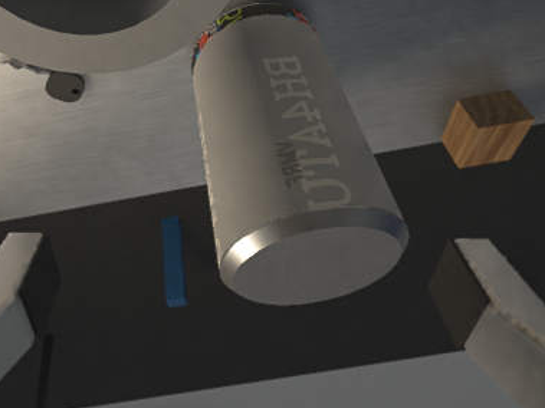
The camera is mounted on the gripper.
Could you estimate how far the can at (288, 164) is from the camera in centimeters? A rough figure will do.
14 cm
distance camera the key at (48, 81)
Report lengths in centimeters. A rough figure will do.
20 cm
Give me the range from the camera to the block at (486, 128). Report lengths in centimeters. A rough figure will do.
27 cm
the surface at (411, 3) or the surface at (189, 256) nearer to camera
the surface at (411, 3)
Tell me the distance between the camera and the surface at (518, 160). Report lengths in centimeters. A rough figure will do.
193 cm
